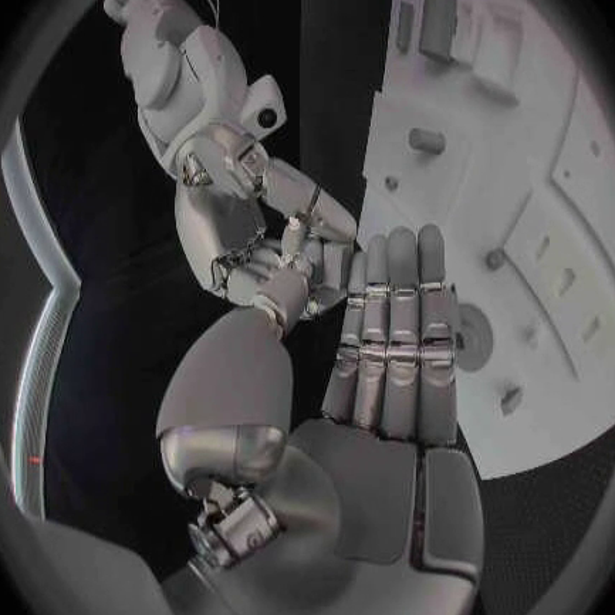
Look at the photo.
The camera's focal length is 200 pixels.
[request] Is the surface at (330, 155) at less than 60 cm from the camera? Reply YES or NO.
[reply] YES
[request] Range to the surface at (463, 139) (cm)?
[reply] 11.1 cm.
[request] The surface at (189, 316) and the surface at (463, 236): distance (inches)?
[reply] The distance is about 41.3 in.
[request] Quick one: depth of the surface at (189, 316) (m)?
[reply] The depth is 0.879 m.
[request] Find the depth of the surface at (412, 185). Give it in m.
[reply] Maybe 0.186 m.
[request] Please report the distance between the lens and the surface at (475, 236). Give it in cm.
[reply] It's roughly 13.8 cm from the lens.
